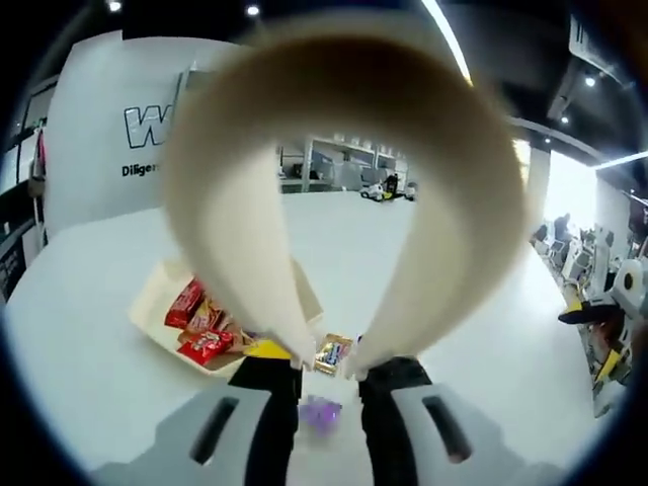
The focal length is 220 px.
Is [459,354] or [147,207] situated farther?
[147,207]

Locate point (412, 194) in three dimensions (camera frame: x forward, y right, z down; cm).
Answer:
(133.4, 56.3, -32.7)

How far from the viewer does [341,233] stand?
51.4 cm

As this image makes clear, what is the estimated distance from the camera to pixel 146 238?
35.5 centimetres

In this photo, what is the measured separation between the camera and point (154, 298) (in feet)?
0.551

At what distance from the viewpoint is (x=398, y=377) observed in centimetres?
6.4

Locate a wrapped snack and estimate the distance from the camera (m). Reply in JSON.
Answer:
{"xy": [333, 352], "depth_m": 0.170}

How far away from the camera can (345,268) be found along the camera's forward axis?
346 millimetres

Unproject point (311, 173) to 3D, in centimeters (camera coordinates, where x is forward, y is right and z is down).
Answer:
(265.1, -22.3, -90.0)

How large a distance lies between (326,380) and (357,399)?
31 millimetres

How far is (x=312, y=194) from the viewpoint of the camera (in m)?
1.009

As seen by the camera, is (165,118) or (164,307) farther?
(165,118)

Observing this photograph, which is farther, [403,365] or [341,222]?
[341,222]

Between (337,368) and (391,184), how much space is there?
4.790 feet

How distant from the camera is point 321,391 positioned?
14.0 centimetres

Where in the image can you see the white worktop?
(91, 344)

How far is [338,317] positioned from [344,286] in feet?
0.225

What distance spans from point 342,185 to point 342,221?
7.168 ft

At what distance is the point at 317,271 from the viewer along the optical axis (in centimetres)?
32.5

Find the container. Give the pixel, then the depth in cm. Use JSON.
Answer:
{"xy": [154, 296], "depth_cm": 17.0}
